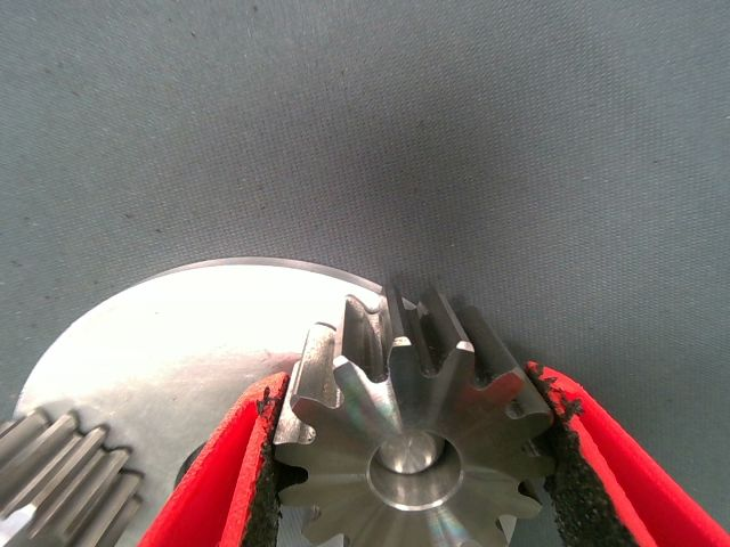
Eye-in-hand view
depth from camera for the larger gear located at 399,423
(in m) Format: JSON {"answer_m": 0.073}
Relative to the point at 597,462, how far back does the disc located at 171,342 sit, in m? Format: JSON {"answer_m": 0.034}
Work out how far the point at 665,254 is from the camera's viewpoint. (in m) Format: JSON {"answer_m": 0.105}
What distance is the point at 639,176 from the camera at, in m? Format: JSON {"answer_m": 0.099}
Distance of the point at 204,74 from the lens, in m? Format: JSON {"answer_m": 0.091}
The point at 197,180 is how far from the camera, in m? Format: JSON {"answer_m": 0.097}
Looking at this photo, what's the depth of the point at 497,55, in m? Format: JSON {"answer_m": 0.092}
